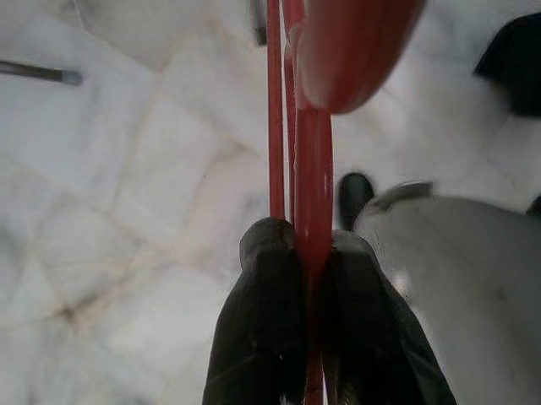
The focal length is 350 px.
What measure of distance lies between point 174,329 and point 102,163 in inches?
13.99

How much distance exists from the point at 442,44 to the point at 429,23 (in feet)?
0.132

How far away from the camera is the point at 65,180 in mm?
677

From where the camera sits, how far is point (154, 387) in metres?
0.695

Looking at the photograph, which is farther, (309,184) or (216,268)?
(216,268)

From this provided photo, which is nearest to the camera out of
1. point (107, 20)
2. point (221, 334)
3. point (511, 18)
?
point (221, 334)

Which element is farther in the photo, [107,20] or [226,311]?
[107,20]

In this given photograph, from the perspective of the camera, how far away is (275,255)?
73 millimetres

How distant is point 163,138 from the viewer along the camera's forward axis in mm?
635

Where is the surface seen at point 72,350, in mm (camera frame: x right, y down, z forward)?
(-425, 313, 720)

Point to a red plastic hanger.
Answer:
(312,170)

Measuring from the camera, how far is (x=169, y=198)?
648mm

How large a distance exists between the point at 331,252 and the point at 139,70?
65.7 cm

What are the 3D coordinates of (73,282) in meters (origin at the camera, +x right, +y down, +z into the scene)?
(-0.409, 0.163, 0.699)

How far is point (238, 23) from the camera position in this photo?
590mm

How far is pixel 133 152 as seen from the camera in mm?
647

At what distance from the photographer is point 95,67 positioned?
0.635 m

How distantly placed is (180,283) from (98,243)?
18.5cm
